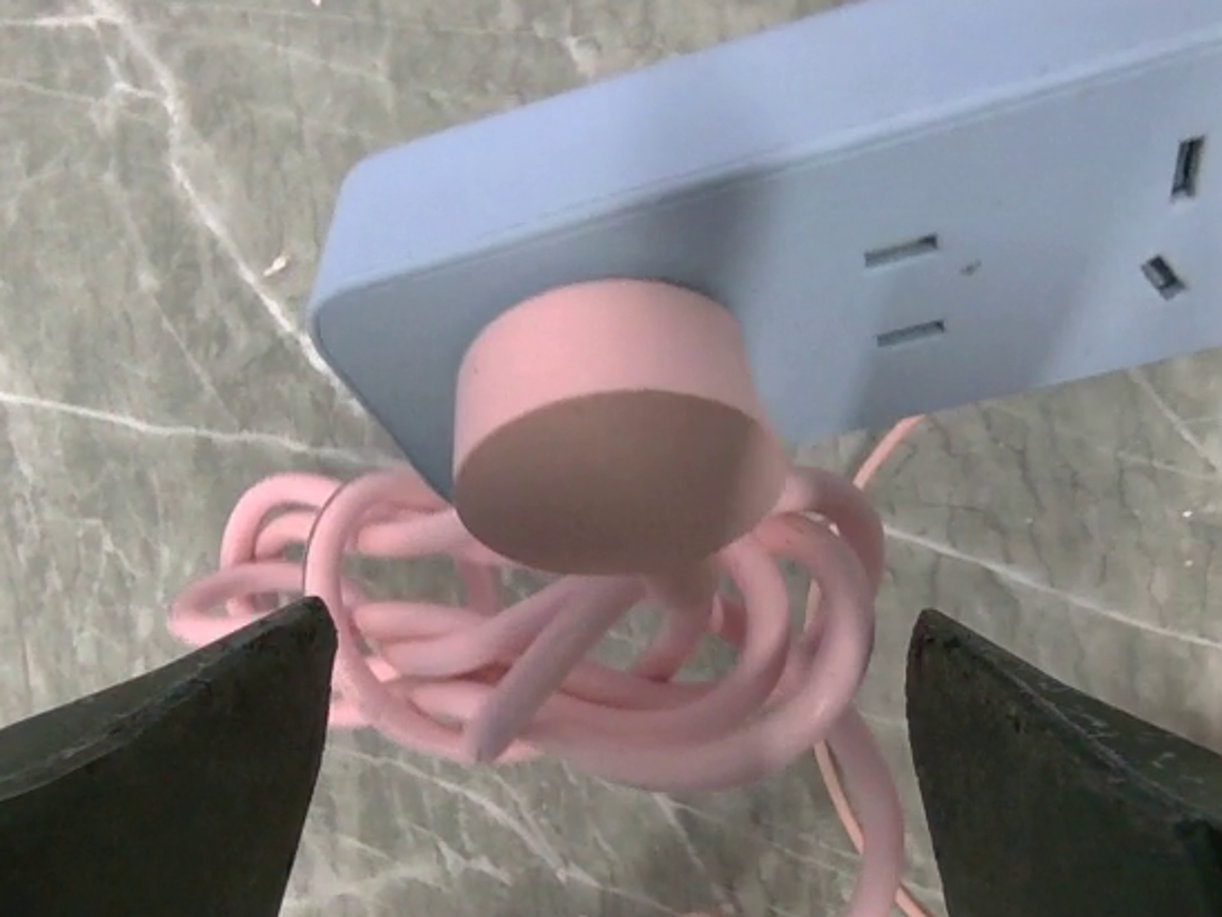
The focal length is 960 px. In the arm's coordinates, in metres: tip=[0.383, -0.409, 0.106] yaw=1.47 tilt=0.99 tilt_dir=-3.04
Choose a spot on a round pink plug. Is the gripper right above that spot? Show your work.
Round pink plug: at (608, 430)
Where the gripper would land: (619, 626)
Gap right in the picture ≈ 0.016 m
Gap up in the picture ≈ 0.022 m
Picture right, in the arm's axes = (cos(yaw), sin(yaw)) = (cos(1.47), sin(1.47)) = (0.101, 0.995)
Picture up, in the arm's axes = (-sin(yaw), cos(yaw)) = (-0.995, 0.101)
Move = gap right × picture right + gap up × picture up = 0.016 × (0.101, 0.995) + 0.022 × (-0.995, 0.101) = (-0.020, 0.018) m
New position = tip + move = (0.383, -0.409) + (-0.020, 0.018) = (0.363, -0.391) m
Distance to move = √((-0.020)² + 0.018²) = 0.027 m
Lined up (within 0.02 m)? 0.027 ≥ 0.02, so no
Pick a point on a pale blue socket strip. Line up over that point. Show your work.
Pale blue socket strip: at (1053, 174)
Where the gripper would land: (619, 626)
Gap right in the picture ≈ 0.060 m
Gap up in the picture ≈ 0.047 m
Picture right, in the arm's axes = (cos(yaw), sin(yaw)) = (cos(1.47), sin(1.47)) = (0.101, 0.995)
Picture up, in the arm's axes = (-sin(yaw), cos(yaw)) = (-0.995, 0.101)
Move = gap right × picture right + gap up × picture up = 0.060 × (0.101, 0.995) + 0.047 × (-0.995, 0.101) = (-0.041, 0.064) m
New position = tip + move = (0.383, -0.409) + (-0.041, 0.064) = (0.342, -0.345) m
Distance to move = √((-0.041)² + 0.064²) = 0.076 m
Lined up to begin with (within 0.02 m)? 0.076 ≥ 0.02, so no
